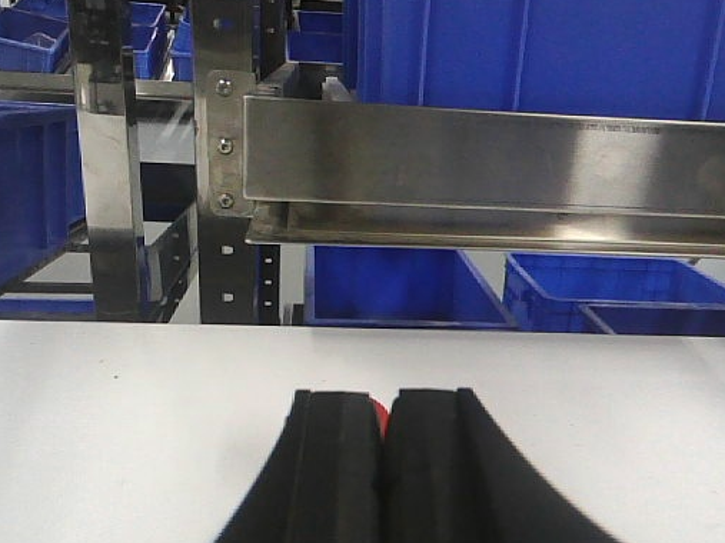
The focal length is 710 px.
How far off is the surface at (476, 112) from the surface at (296, 427), in cm?

40.9 cm

How far does the camera sit from the surface at (681, 416), in cm?

48.2 cm

Camera distance of the surface at (476, 112), in cm?

47.9 cm

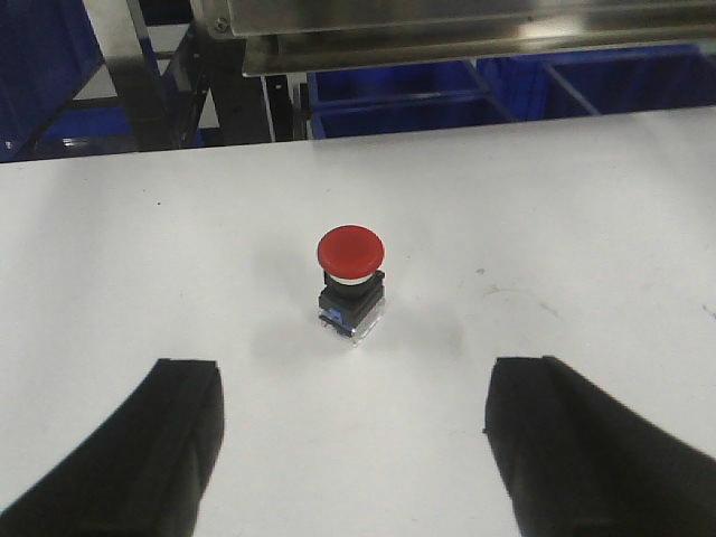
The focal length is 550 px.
How far off is the surface at (286, 346) from the surface at (500, 39), in cm?

30.3 cm

How far does the camera sit from the surface at (316, 59), in cm?

45.3 cm

Camera distance of the surface at (369, 376), in cm?

34.4 cm

